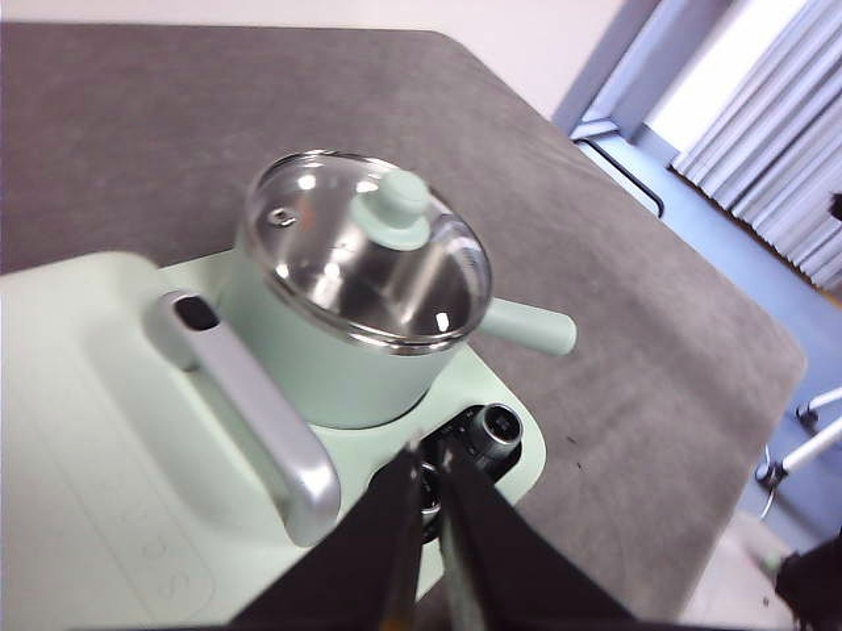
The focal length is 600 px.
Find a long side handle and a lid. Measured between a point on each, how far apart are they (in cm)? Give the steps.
Long side handle: pixel (542, 329), depth ≈ 42.2 cm
Lid: pixel (349, 235), depth ≈ 33.8 cm
Offset in the image plane ≈ 13.7 cm
Depth offset = 42.2 - 33.8 = 8.4 cm
Distance = √(offset in the image plane² + depth offset²) = √(13.7² + 8.4²) = 16.1 cm
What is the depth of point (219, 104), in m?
0.630
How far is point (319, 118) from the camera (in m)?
0.697
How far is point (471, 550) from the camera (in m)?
0.081
